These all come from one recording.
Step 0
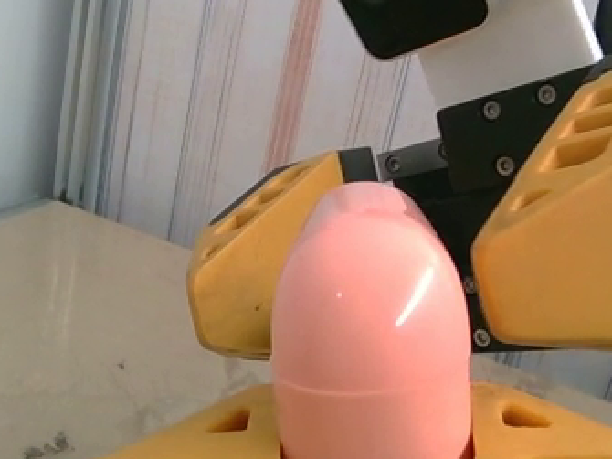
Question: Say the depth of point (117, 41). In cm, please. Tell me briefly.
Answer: Close to 83.4 cm.

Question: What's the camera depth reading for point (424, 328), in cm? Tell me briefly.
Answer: Somewhere near 6.9 cm.

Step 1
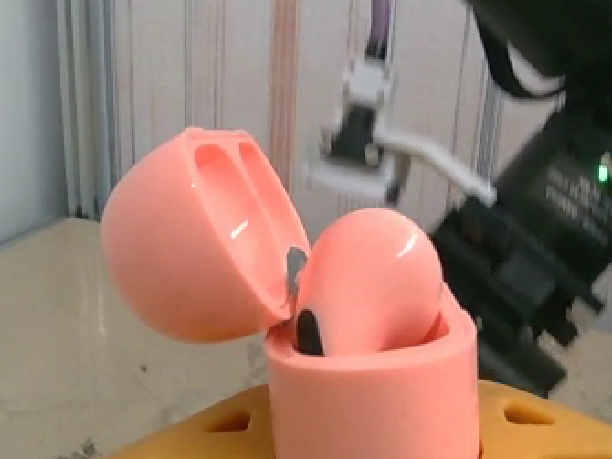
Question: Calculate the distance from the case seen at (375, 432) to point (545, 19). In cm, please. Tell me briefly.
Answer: Best guess: 21.1 cm.

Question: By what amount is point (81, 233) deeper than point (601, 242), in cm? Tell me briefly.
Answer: It's 56.0 cm farther away.

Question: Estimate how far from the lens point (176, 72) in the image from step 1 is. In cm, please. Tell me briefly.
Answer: Around 81.3 cm.

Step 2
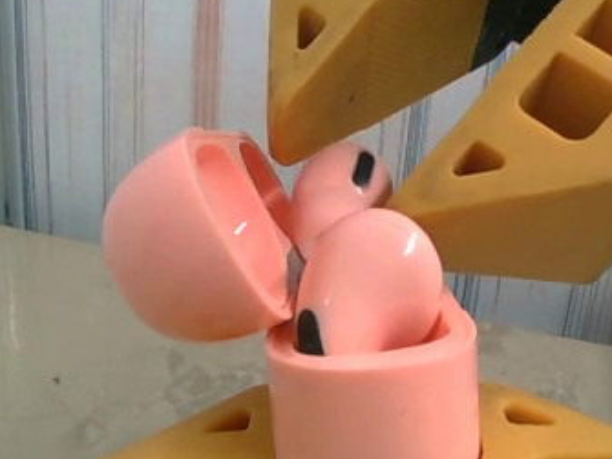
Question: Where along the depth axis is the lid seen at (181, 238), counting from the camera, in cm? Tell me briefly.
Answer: I'd say 7.6 cm.

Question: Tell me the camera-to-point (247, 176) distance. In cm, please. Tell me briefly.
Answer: About 8.4 cm from the camera.

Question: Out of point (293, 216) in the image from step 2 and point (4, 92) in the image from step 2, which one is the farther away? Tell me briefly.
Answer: The more distant is point (4, 92) in the image from step 2.

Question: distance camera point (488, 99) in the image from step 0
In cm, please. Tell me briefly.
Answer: Depth: 18.3 cm.

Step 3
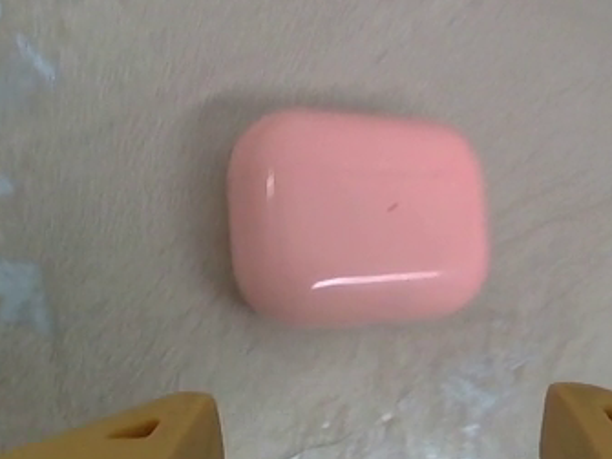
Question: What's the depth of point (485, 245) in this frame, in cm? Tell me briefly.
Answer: That's 15.8 cm.

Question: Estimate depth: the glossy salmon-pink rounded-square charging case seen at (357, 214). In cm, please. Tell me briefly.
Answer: Around 14.3 cm.

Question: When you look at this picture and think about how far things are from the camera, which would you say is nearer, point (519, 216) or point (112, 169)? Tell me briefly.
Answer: It's point (112, 169).

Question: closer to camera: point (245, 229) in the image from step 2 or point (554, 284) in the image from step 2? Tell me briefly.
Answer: Point (245, 229) in the image from step 2, it seems.

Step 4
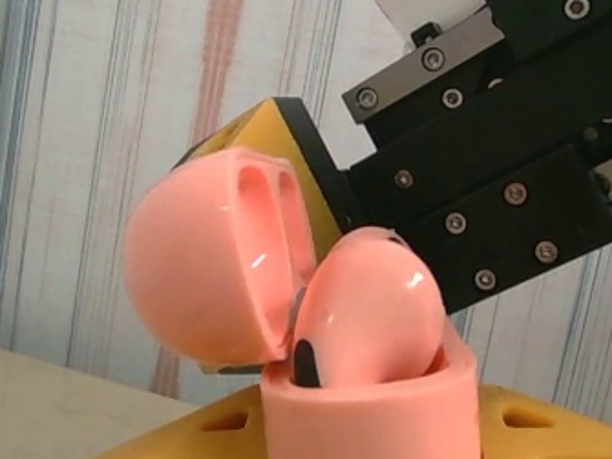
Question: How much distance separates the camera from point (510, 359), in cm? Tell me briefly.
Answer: Close to 70.8 cm.

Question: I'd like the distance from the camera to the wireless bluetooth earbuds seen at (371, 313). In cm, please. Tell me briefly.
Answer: Roughly 6.9 cm.

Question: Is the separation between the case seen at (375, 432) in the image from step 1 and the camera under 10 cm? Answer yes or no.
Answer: yes

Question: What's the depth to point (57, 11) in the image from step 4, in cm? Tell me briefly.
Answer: It's about 78.1 cm away.

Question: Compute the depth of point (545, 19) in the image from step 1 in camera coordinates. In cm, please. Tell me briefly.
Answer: Maybe 23.7 cm.

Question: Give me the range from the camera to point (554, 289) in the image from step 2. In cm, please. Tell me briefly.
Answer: Depth: 71.3 cm.

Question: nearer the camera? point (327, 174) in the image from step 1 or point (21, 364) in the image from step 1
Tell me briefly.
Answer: Point (327, 174) in the image from step 1 is the nearer one.

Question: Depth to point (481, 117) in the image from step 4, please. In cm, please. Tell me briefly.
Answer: 16.2 cm.

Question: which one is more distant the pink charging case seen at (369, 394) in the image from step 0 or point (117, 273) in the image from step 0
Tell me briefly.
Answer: Point (117, 273) in the image from step 0 is further away.

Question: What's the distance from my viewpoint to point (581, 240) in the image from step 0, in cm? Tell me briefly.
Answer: It's 10.3 cm away.

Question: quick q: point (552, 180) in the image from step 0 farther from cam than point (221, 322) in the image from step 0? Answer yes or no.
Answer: no

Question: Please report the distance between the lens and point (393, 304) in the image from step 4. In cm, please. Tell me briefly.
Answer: 6.9 cm from the camera.

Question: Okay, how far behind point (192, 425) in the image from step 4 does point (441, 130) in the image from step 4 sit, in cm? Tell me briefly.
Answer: by 8.3 cm

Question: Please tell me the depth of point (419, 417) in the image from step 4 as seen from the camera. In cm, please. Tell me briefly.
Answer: It's 6.2 cm away.

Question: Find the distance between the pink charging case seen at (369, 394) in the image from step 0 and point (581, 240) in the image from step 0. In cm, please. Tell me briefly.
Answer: It's about 5.1 cm.

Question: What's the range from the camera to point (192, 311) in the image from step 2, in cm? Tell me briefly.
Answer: The camera is 7.9 cm from point (192, 311) in the image from step 2.

